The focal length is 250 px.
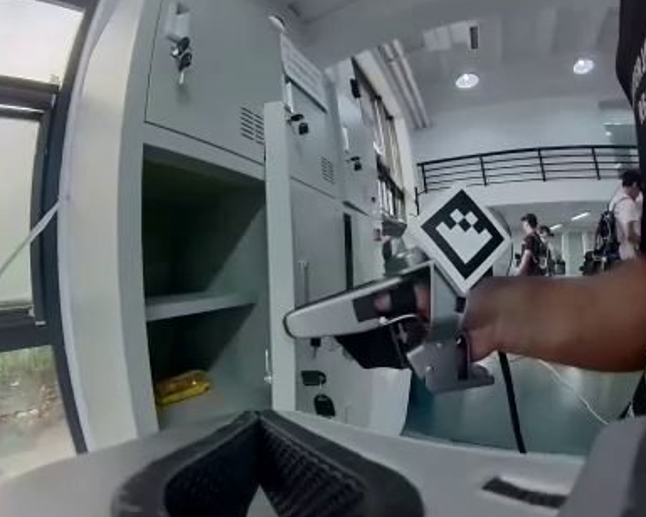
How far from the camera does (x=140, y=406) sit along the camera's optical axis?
0.216m

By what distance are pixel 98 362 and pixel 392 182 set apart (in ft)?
18.084

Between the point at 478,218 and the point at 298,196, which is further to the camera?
the point at 298,196

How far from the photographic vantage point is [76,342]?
1.255ft

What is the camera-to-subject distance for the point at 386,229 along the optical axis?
2.643 meters

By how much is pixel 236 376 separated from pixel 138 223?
42.8 cm

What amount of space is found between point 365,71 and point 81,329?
5911 mm

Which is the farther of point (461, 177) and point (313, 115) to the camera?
point (461, 177)

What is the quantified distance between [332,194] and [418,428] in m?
1.442

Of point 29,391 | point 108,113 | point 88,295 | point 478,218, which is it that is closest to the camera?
point 478,218

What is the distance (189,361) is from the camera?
2.024 ft

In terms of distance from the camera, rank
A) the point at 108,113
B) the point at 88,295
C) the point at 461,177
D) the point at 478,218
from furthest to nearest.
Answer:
1. the point at 461,177
2. the point at 88,295
3. the point at 108,113
4. the point at 478,218

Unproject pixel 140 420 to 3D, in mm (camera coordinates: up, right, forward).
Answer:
(-193, -207, 212)

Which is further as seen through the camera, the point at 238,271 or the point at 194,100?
the point at 238,271

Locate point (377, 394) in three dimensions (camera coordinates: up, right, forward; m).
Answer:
(-0.561, 0.252, 1.005)

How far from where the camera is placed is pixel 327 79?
2.559 feet

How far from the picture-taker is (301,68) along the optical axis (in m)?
0.638

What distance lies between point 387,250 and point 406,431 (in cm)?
150.9

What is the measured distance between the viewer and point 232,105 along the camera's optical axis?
39.6 centimetres

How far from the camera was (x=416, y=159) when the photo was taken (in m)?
6.911

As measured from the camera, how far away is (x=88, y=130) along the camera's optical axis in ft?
1.075

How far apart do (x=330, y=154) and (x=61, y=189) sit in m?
0.836

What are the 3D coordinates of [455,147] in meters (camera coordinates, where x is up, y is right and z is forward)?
(2.878, 3.508, 6.474)
